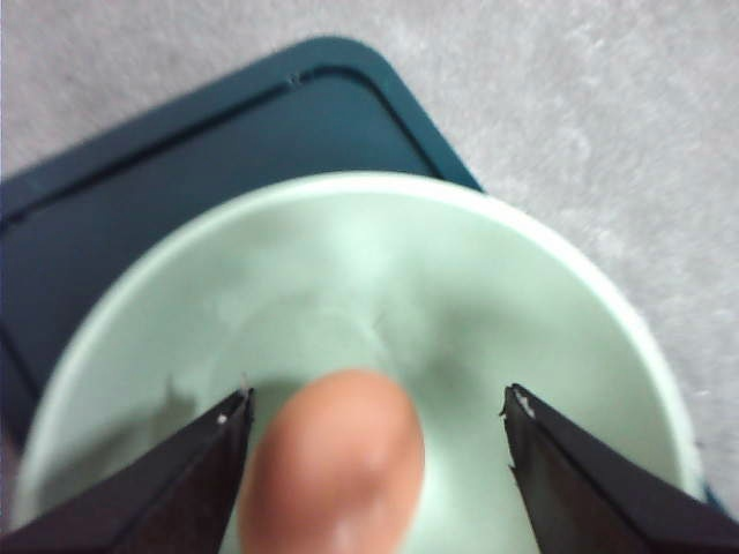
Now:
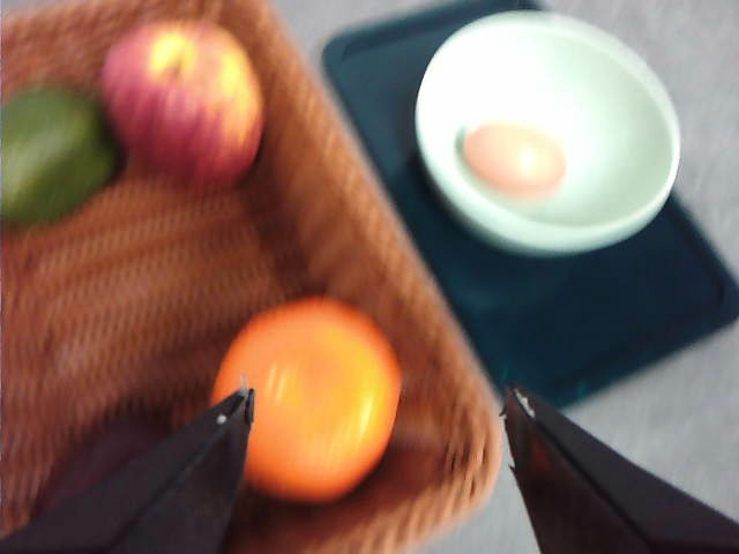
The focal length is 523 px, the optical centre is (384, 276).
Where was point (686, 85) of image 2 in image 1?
[660, 188]
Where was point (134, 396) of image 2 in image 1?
out of view
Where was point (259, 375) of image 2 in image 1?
out of view
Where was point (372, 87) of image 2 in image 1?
[45, 315]
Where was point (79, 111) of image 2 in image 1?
out of view
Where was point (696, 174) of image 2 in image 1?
[700, 373]
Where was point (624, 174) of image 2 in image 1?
hidden
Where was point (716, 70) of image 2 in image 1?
[707, 148]
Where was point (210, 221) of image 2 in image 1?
out of view
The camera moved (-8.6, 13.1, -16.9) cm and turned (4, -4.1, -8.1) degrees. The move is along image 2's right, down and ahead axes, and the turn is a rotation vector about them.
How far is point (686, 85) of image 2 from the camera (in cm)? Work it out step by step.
Match in image 1: (660, 188)
Lens distortion: small
Without the rotation = (660, 188) rotated by (-4, 4.1, 8.1) degrees = (715, 266)
Shift in y = 266 - 85 = 181 px
Pixels from centre = 266 - 276 = -10 px
Depth = (focal length * move down - pixels from centre * move ahead) / shift = (523 * 13.1 - (-10) * (-16.9)) / 181 = (6851.3 - 169) / 181 = 6682.3 / 181 = 36.9 cm
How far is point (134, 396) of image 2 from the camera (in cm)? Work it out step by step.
Match in image 1: out of view, so can't triangulate
Depth: about 25.0 cm
